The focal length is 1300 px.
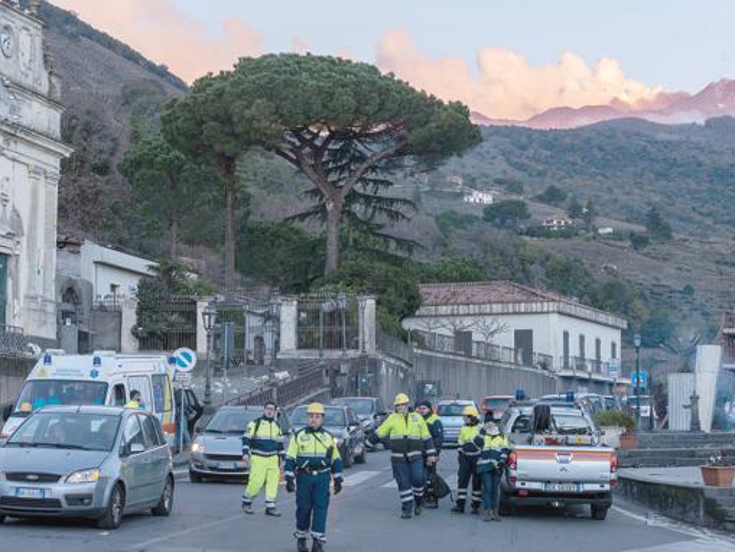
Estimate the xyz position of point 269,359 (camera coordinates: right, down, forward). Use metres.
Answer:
(-4.01, 3.39, 53.16)

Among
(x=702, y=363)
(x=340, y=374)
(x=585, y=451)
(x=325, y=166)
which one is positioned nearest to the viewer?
(x=585, y=451)

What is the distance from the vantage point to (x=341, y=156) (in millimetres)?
63346

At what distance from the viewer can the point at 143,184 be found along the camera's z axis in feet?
250

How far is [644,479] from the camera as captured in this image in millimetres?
25366

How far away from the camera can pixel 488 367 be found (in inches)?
2669

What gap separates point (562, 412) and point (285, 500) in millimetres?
5190

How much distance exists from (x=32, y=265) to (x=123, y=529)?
31376 millimetres

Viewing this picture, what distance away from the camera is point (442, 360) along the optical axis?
206 ft

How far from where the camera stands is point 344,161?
6356 cm

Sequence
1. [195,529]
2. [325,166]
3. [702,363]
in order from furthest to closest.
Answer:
1. [325,166]
2. [702,363]
3. [195,529]

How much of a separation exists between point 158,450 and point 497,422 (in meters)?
6.88

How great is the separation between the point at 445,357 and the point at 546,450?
138ft

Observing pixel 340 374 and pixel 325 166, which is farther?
pixel 325 166

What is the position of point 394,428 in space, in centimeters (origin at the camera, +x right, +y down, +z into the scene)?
(45, 248, 2122)

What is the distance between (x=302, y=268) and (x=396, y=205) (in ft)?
21.0

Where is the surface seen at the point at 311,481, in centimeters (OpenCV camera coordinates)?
(-69, 253, 1600)

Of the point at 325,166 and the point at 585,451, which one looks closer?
the point at 585,451

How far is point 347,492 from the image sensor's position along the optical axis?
85.5 ft

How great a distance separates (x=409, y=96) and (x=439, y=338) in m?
12.6

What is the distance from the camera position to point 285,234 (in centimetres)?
6744

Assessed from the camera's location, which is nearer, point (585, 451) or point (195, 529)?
point (195, 529)

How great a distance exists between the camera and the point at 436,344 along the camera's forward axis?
64057 millimetres
